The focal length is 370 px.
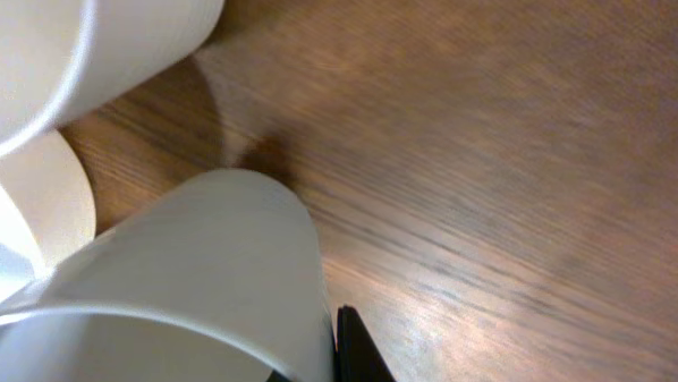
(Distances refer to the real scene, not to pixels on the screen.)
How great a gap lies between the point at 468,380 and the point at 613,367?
0.222 feet

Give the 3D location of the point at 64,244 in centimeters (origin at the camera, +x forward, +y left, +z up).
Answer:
(14.1, 10.8, -2.1)

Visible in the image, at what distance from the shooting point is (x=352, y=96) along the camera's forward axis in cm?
13.2

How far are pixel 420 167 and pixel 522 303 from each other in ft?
0.264

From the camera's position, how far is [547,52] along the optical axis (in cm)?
12.3

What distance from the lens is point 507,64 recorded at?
125 mm

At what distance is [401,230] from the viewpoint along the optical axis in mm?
152

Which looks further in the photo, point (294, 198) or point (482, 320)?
point (482, 320)

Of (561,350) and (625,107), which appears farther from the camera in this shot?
(561,350)

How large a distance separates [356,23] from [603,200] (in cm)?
11.5

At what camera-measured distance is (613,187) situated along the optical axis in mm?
140

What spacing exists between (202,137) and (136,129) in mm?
26

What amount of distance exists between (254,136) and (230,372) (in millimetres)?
81

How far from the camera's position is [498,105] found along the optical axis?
0.428 feet

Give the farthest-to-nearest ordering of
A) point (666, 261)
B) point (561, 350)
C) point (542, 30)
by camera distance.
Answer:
point (561, 350) > point (666, 261) > point (542, 30)

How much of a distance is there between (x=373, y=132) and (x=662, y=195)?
0.371 feet

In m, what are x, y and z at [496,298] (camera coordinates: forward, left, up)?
(0.162, -0.069, -0.048)

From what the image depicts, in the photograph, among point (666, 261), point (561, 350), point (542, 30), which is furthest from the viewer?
point (561, 350)

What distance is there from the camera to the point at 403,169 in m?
0.141

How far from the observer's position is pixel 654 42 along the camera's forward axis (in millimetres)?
121

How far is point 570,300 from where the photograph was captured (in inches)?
6.34

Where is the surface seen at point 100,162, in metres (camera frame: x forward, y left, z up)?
(0.146, 0.096, 0.011)
